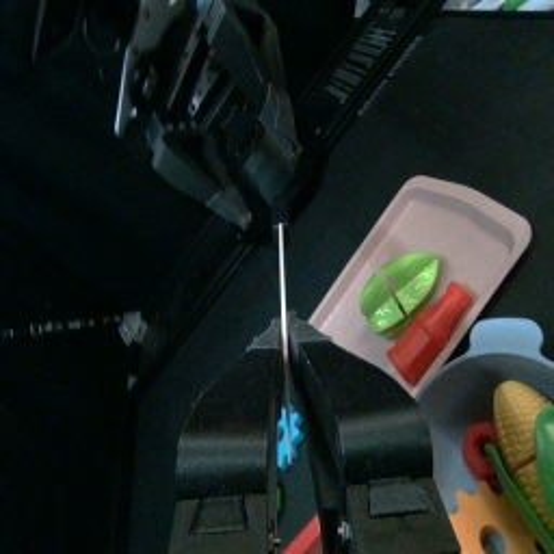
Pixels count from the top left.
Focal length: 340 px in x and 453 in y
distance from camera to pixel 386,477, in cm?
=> Its depth is about 7.1 centimetres.
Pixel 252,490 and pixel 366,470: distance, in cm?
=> Around 2.4 centimetres.
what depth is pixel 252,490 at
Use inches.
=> Looks like 2.8 inches.
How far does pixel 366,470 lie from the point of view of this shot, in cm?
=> 7.1 centimetres from the camera.
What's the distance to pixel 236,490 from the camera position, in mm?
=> Looks like 70 millimetres.
